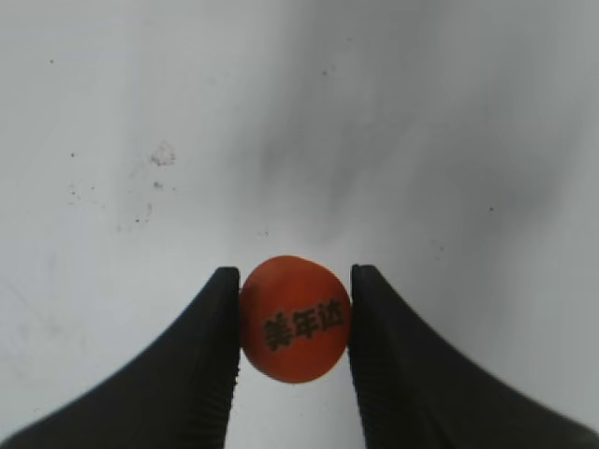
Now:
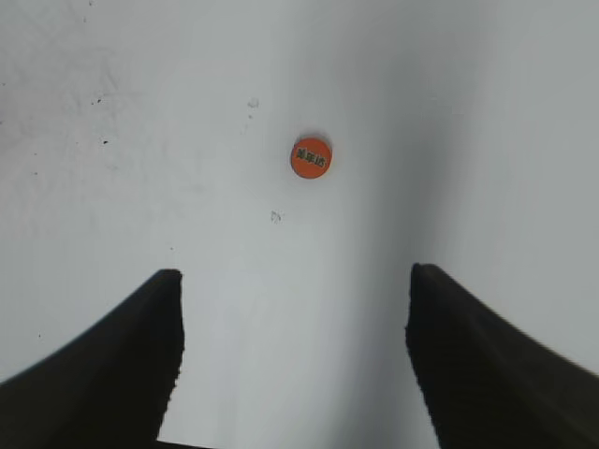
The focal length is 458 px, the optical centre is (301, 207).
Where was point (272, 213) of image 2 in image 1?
hidden
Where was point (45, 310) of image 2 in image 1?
out of view
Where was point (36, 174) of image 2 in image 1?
out of view
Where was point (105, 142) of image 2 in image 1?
out of view
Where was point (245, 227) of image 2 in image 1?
hidden
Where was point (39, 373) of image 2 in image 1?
on the gripper
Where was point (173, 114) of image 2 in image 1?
out of view
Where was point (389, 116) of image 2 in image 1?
[453, 196]
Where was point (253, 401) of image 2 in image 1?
out of view
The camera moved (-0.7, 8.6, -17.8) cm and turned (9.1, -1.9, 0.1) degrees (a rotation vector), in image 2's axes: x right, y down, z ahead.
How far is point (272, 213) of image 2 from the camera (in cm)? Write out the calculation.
In image 1: hidden, so can't triangulate
Depth by eye ≈ 34.0 cm
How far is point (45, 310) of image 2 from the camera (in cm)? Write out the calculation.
In image 1: out of view, so can't triangulate
Depth by eye ≈ 35.4 cm
